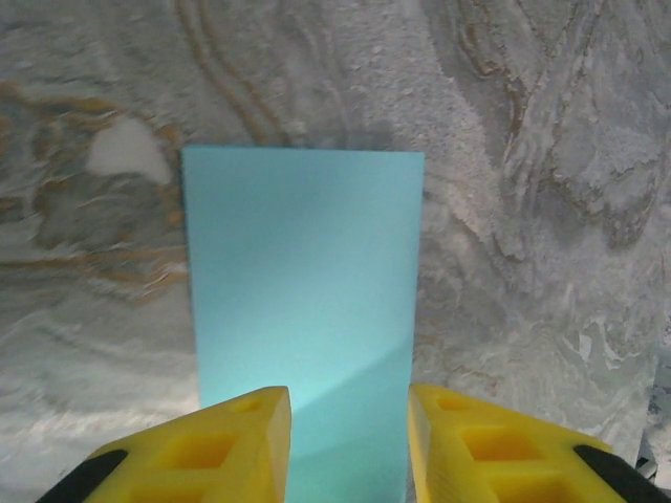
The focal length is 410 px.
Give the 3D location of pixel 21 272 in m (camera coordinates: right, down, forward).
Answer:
(-0.083, 0.005, 0.106)

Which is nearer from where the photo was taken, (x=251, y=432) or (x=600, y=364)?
(x=251, y=432)

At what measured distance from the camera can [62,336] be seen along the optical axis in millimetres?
114

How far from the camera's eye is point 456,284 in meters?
0.220

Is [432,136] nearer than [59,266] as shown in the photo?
No

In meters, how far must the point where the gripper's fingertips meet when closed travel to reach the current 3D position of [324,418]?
0.092

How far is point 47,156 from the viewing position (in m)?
0.105

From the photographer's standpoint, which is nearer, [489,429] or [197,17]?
[489,429]

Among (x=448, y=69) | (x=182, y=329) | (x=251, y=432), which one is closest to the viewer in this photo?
(x=251, y=432)

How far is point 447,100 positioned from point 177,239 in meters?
0.137

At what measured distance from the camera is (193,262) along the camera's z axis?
133mm

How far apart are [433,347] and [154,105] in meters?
0.169

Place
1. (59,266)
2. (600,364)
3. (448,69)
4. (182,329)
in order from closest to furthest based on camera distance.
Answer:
(59,266) < (182,329) < (448,69) < (600,364)

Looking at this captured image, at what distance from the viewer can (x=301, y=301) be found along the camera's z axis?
16.1 centimetres

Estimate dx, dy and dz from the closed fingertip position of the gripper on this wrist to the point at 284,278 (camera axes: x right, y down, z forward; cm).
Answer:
(-2.2, -2.5, 6.1)

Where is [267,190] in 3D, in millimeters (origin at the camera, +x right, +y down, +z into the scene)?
(-25, -22, 144)

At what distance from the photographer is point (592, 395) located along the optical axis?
0.372 m

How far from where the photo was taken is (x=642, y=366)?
45.2 centimetres

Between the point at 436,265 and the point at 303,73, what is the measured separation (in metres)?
0.112

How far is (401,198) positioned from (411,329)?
0.065 m

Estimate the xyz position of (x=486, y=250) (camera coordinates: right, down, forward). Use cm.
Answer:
(8.3, -0.1, 23.2)

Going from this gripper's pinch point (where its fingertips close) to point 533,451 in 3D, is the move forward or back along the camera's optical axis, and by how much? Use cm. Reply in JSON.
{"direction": "back", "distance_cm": 2.9}

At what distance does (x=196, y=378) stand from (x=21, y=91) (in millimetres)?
96

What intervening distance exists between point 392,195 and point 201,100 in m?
0.088

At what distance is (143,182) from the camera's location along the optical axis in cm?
12.0

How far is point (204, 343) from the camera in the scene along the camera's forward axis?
0.457 feet

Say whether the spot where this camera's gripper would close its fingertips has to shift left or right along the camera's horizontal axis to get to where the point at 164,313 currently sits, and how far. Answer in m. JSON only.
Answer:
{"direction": "left", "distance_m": 0.057}
